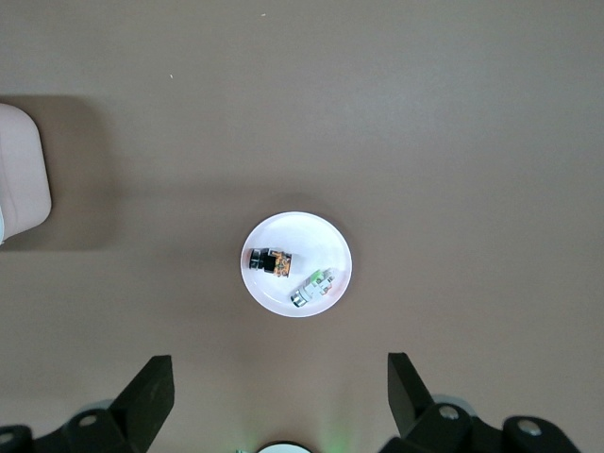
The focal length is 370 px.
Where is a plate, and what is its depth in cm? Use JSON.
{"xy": [315, 244], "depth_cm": 60.5}
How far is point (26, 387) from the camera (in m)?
0.708
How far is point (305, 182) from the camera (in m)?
0.588
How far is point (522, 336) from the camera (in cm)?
63.3
